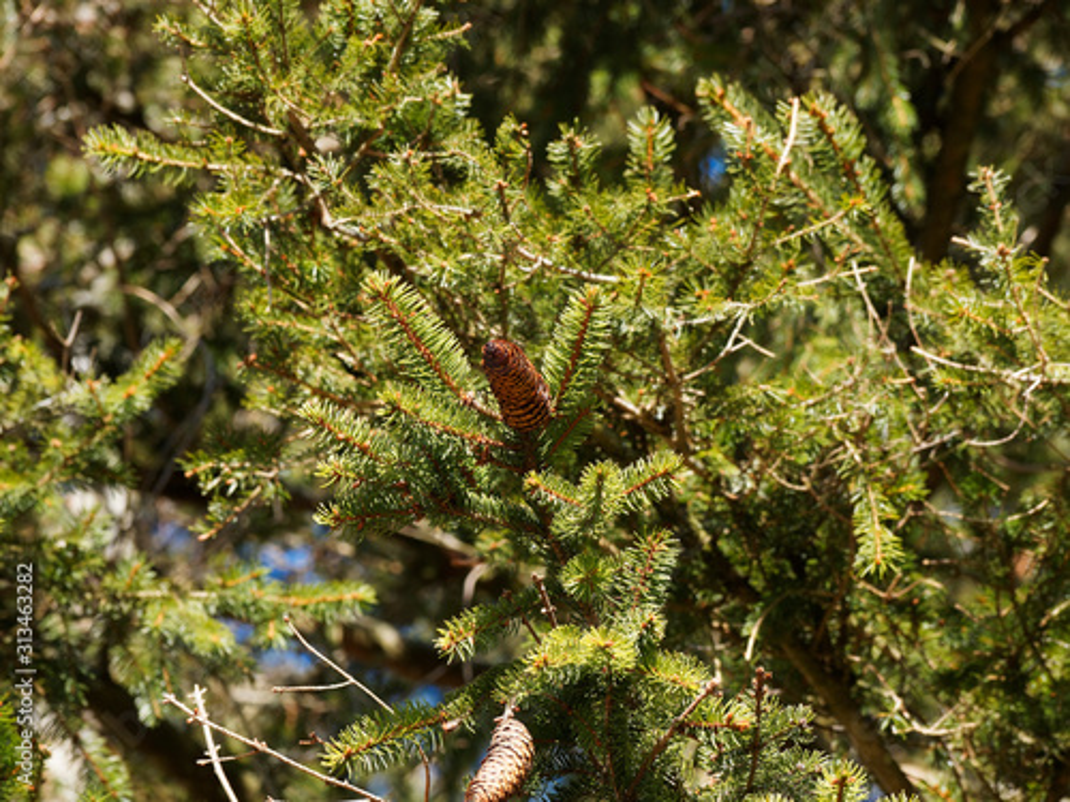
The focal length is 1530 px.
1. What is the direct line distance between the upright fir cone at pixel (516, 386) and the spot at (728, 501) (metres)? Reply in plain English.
The straight-line distance between the upright fir cone at pixel (516, 386) and the spot at (728, 501) is 0.40 m.
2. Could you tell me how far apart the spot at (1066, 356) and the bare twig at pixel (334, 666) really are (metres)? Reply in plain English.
A straight line from the spot at (1066, 356) to the bare twig at pixel (334, 666) would be 0.69 m long.
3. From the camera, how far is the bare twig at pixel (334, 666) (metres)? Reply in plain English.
The bare twig at pixel (334, 666) is at a depth of 1.11 m.
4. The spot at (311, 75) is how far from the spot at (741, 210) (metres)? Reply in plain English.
Straight-line distance, the spot at (741, 210) to the spot at (311, 75): 0.39 m.
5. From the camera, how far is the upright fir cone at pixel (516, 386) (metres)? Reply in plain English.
The estimated depth of the upright fir cone at pixel (516, 386) from the camera is 1.11 m.
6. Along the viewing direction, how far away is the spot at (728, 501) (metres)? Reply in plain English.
As far as I can tell, the spot at (728, 501) is 1.44 m from the camera.
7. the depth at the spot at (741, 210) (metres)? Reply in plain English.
In camera coordinates, the spot at (741, 210) has a depth of 1.33 m.
